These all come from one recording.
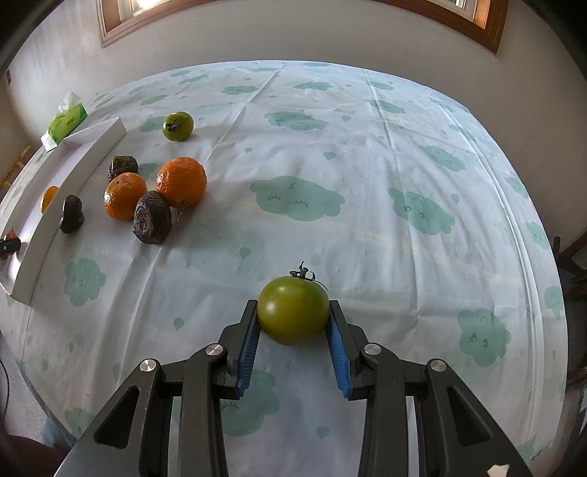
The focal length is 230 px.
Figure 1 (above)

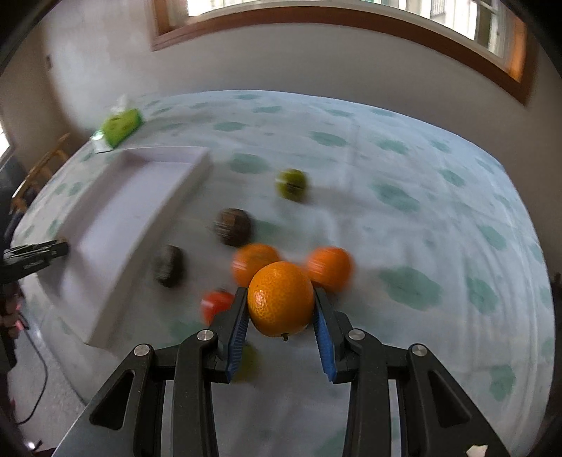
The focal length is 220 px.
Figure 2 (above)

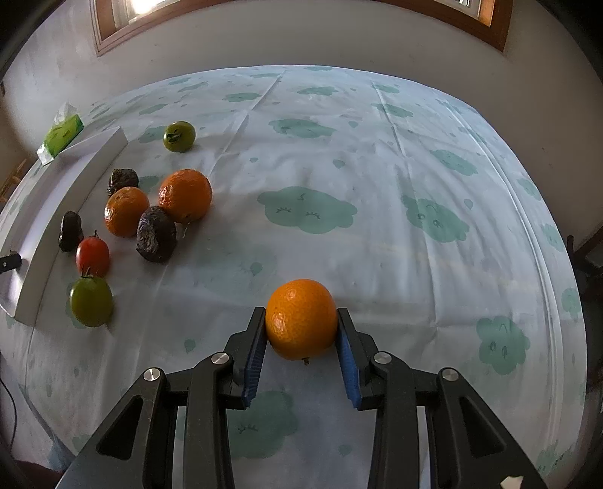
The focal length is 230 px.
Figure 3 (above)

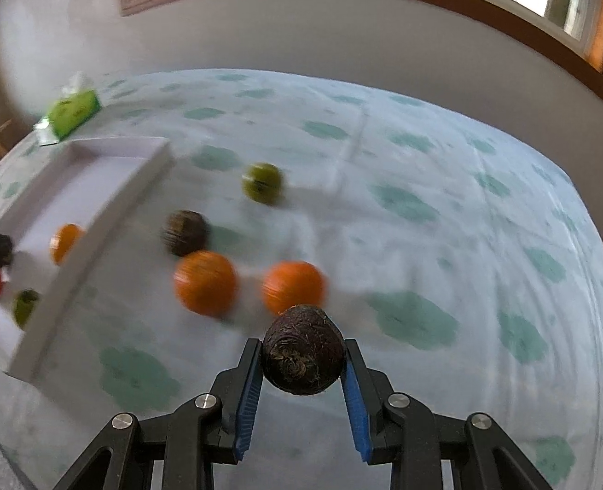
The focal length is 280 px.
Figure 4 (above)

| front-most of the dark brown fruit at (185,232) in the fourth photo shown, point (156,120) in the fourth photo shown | The dark brown fruit at (185,232) in the fourth photo shown. |
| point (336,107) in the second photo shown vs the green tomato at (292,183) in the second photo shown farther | Point (336,107) in the second photo shown. |
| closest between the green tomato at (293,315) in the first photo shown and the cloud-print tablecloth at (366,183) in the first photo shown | The green tomato. |
